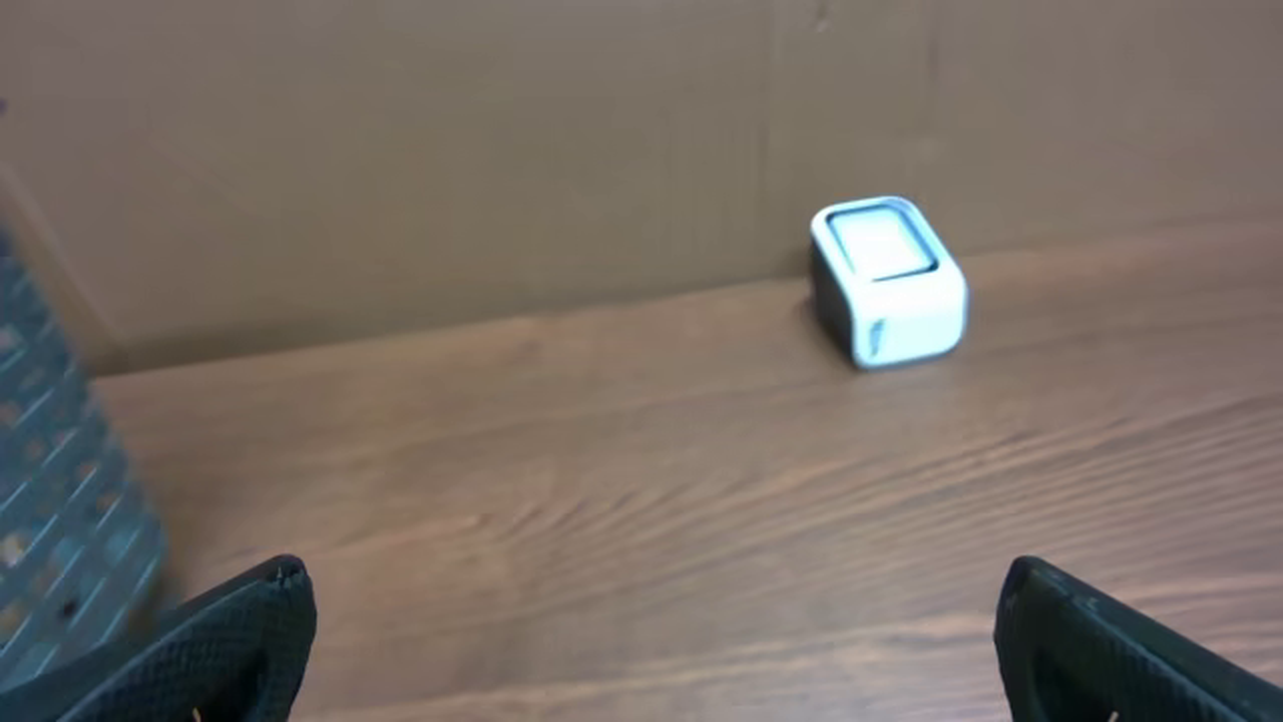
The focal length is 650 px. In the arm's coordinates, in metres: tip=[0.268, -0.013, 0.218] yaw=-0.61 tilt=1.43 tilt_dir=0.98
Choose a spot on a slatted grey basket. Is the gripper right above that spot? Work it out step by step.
Slatted grey basket: at (83, 538)
Spot straight below the gripper: below the picture
Offset right in the picture ≈ -0.281 m
Offset up in the picture ≈ 0.146 m
Picture right, in the arm's axes = (cos(yaw), sin(yaw)) = (cos(-0.61), sin(-0.61)) = (0.820, -0.573)
Picture up, in the arm's axes = (-sin(yaw), cos(yaw)) = (0.573, 0.820)
Move = offset right × picture right + offset up × picture up = -0.281 × (0.820, -0.573) + 0.146 × (0.573, 0.820) = (-0.147, 0.281) m
Target = tip + move = (0.268, -0.013) + (-0.147, 0.281) = (0.121, 0.268) m
Length of the move = √((-0.147)² + 0.281²) = 0.317 m
Lined up (within 0.02 m)? 0.317 ≥ 0.02, so no
